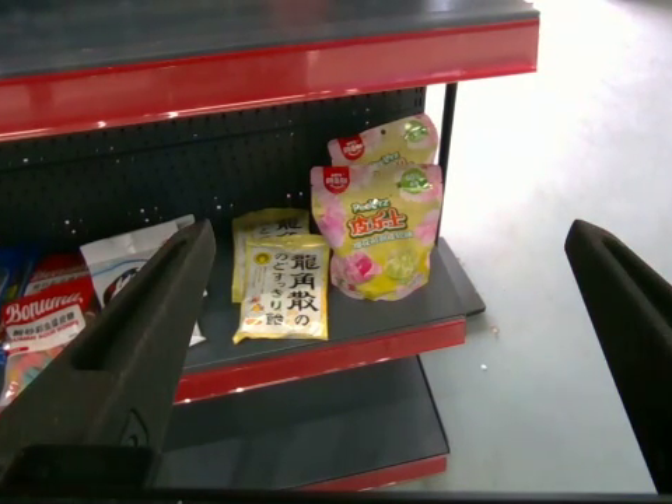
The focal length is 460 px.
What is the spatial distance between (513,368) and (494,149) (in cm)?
93.7

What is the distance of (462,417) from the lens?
3.672 ft

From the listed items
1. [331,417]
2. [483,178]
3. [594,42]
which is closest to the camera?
[331,417]

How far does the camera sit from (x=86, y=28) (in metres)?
0.386

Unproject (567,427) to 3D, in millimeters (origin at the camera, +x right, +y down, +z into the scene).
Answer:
(559, 423, 1091)

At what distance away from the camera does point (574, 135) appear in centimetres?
182.3

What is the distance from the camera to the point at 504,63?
36.9cm

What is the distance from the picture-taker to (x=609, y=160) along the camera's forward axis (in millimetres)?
1729

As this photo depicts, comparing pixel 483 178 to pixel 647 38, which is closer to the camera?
pixel 483 178

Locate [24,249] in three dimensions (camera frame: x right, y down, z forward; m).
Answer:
(-0.517, -0.004, 0.794)

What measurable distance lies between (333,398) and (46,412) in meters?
1.006

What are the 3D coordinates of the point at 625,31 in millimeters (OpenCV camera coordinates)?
(1522, -1159, 2369)

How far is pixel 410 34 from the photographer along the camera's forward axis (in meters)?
0.350

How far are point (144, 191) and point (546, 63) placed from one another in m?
2.088

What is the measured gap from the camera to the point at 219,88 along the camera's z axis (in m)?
0.344

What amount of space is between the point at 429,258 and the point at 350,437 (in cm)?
48.9

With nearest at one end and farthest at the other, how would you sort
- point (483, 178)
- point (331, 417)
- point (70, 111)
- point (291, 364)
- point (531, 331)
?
1. point (70, 111)
2. point (291, 364)
3. point (331, 417)
4. point (531, 331)
5. point (483, 178)

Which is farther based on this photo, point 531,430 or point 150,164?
point 531,430

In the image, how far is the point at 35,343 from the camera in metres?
0.652

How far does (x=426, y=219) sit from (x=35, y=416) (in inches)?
22.81

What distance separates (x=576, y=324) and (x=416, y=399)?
57.6cm

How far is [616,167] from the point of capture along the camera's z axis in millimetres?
1706

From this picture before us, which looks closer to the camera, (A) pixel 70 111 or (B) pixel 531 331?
(A) pixel 70 111
